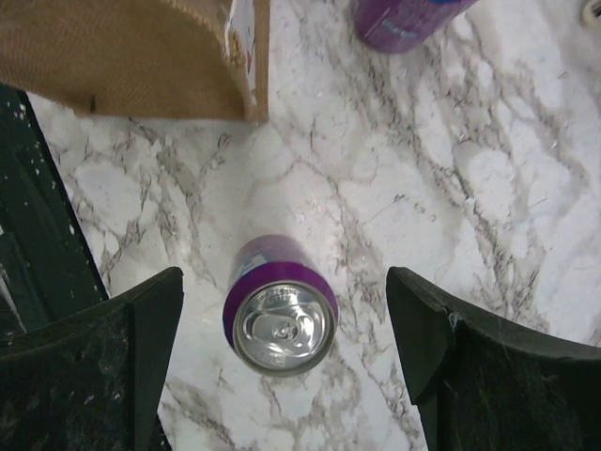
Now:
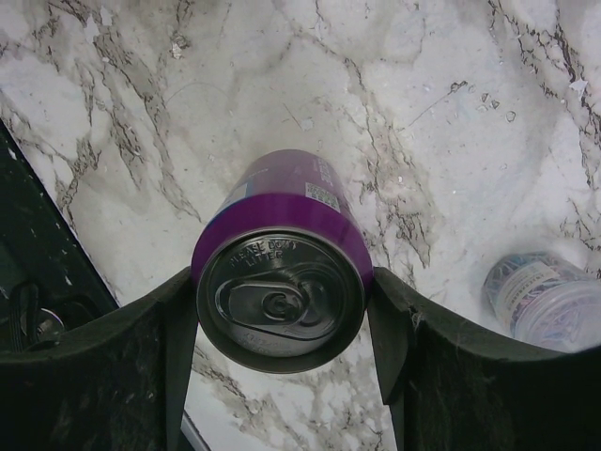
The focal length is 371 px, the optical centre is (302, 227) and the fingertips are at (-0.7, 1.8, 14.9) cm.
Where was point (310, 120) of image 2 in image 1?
[303, 215]
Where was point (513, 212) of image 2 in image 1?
[439, 282]
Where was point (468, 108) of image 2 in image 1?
[406, 212]
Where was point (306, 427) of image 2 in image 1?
out of view
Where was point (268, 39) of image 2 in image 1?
[278, 162]
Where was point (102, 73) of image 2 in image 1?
[158, 176]
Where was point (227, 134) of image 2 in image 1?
[244, 222]
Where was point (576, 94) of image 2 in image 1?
[470, 206]
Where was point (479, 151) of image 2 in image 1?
[414, 240]
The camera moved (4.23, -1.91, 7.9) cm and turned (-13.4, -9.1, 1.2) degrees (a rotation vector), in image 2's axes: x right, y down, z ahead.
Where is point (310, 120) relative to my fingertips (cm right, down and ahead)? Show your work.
Same point in image 1: (303, 215)
Lens distortion: small
Without the rotation = (303, 215) rotated by (13.4, 9.1, -1.2) degrees = (363, 124)
Parallax in x = 363 - 310 = 53 px
Pixels from centre = 363 - 302 = 61 px
Depth = (focal length * move right - pixels from centre * move ahead) / parallax = (371 * 4.23 - 61 * 7.9) / 53 = (1569.33 - 481.9) / 53 = 1087.43 / 53 = 20.5 cm
Right of the camera = (x - centre x) * depth / focal length = (310 - 302) * 20.5 / 371 = 0.4 cm
Down from the camera = (y - centre y) * depth / focal length = (120 - 227) * 20.5 / 371 = -5.9 cm
Offset = (right, down, depth) - fingertips = (0.4, -5.9, 20.5) - (-0.7, 1.8, 14.9) = (1.1, -7.7, 5.6) cm
Between the fingers? no
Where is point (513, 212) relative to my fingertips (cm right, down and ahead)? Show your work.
Same point in image 1: (439, 282)
Lens distortion: small
Without the rotation = (439, 282) rotated by (13.4, 9.1, -1.2) degrees = (510, 192)
Parallax in y = 192 - 212 = -20 px
Pixels from centre = 192 - 227 = -35 px
Depth = (focal length * move down - pixels from centre * move ahead) / parallax = (371 * (-1.91) - (-35) * 7.9) / (-20) = (-708.61 - (-276.5)) / (-20) = -432.11 / (-20) = 21.6 cm
Right of the camera = (x - centre x) * depth / focal length = (513 - 302) * 21.6 / 371 = 12.3 cm
Down from the camera = (y - centre y) * depth / focal length = (212 - 227) * 21.6 / 371 = -0.9 cm
Offset = (right, down, depth) - fingertips = (12.3, -0.9, 21.6) - (-0.7, 1.8, 14.9) = (13.0, -2.7, 6.7) cm
Between the fingers? no
